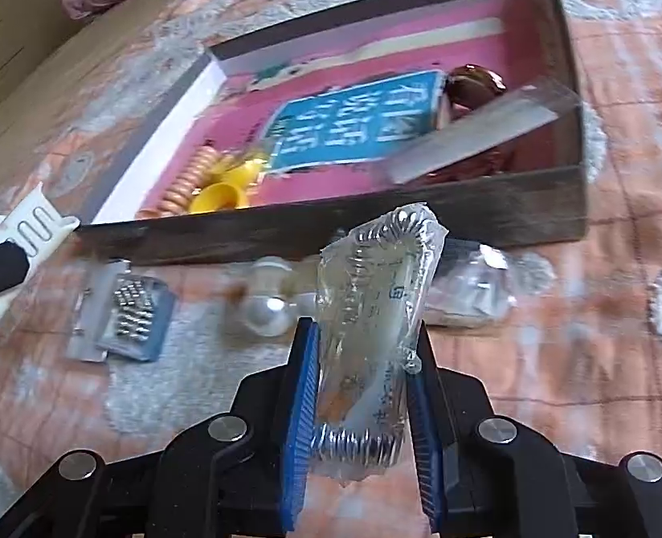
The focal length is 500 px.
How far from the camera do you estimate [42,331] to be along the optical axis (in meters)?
0.311

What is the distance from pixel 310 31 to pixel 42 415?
1.162ft

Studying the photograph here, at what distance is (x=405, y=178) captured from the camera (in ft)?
0.606

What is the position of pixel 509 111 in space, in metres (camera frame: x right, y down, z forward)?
(0.072, -0.063, 0.183)

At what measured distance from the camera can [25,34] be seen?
2059mm

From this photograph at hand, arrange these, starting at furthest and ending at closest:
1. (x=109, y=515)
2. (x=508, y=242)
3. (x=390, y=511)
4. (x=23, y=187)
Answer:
(x=23, y=187)
(x=508, y=242)
(x=390, y=511)
(x=109, y=515)

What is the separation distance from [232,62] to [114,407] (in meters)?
0.323

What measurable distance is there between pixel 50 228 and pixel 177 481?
16.8 cm

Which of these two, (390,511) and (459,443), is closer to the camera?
(459,443)

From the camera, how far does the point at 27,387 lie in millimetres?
283

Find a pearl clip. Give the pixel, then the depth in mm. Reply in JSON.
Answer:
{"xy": [265, 308], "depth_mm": 212}

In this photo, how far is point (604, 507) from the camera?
6.2cm

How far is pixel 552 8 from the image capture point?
265 millimetres

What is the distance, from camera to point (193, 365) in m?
0.239

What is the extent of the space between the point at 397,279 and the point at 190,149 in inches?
11.65

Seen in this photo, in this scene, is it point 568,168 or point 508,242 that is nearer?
point 568,168

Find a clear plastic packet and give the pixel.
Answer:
(373,312)

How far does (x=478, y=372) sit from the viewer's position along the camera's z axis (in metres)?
0.176

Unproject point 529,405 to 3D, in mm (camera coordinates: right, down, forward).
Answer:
(68, 49, 158)
